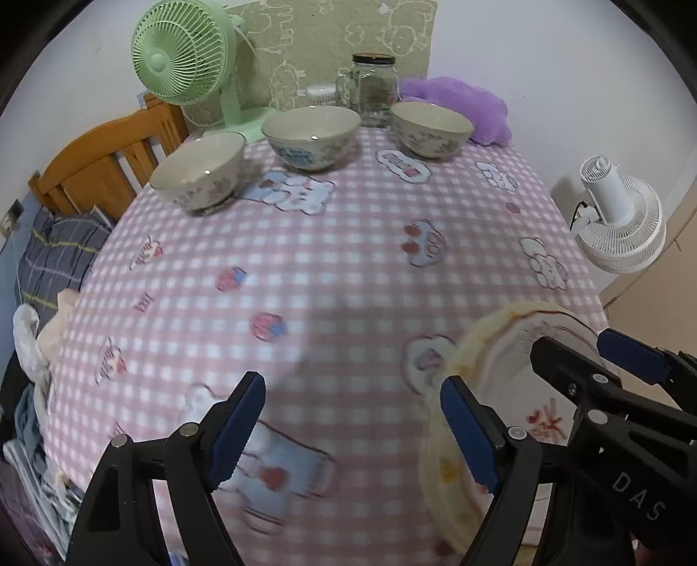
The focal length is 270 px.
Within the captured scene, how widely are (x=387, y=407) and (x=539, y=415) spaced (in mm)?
121

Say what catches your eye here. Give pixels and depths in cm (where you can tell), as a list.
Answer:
- green fan (182, 53)
- glass jar (374, 87)
- purple plush cushion (462, 105): 34.6 cm
- table (349, 261): 25.1 cm

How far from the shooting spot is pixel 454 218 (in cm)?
28.5

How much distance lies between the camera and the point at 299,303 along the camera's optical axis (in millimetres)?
228

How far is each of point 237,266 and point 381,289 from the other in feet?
0.464

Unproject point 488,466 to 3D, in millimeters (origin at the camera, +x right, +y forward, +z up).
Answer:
(42, 64, -50)

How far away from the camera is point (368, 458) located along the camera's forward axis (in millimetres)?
168

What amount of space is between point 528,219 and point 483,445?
344mm

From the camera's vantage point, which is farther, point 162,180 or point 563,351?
point 162,180

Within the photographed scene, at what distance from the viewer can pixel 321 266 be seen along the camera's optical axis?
0.247m

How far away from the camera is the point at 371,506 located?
0.491ft

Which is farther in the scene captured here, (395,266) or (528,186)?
(528,186)

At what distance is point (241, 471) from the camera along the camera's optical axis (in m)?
0.158

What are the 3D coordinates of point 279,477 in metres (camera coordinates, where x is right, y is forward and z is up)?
(-0.051, 0.159, -0.124)

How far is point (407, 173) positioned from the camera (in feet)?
1.068

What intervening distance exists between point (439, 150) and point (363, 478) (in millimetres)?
380

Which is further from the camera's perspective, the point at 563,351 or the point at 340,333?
the point at 340,333

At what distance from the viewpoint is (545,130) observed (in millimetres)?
405
